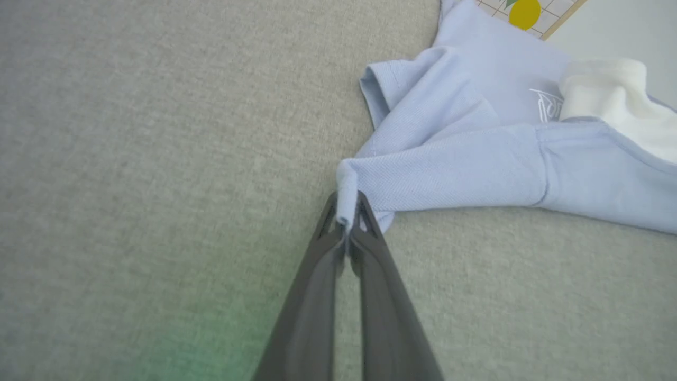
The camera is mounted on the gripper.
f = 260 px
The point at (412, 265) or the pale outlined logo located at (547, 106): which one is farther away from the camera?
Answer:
pale outlined logo located at (547, 106)
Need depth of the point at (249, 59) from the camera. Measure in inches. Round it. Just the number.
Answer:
5
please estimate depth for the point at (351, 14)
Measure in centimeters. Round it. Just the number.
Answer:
18
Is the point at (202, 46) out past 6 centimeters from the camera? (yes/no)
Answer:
yes
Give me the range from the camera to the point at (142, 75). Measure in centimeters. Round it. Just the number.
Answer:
12
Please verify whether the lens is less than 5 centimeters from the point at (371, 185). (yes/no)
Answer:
no
